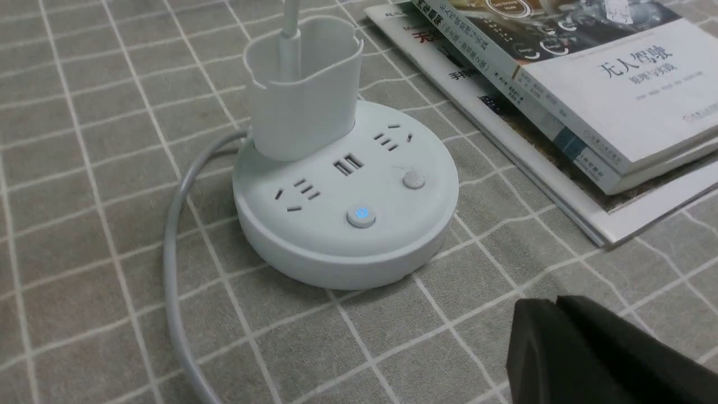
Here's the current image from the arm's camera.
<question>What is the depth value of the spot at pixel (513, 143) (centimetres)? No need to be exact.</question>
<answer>around 36 centimetres</answer>
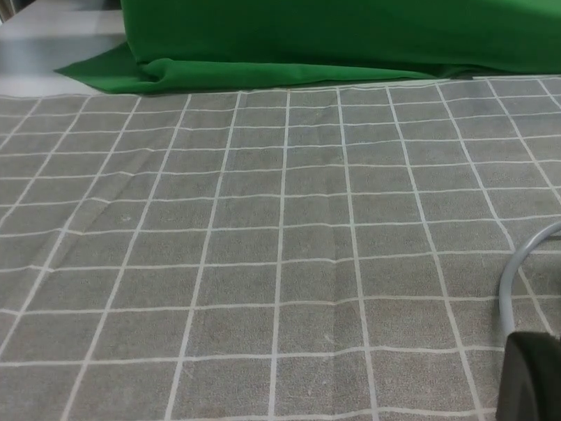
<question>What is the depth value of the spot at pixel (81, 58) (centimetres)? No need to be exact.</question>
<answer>around 72 centimetres</answer>
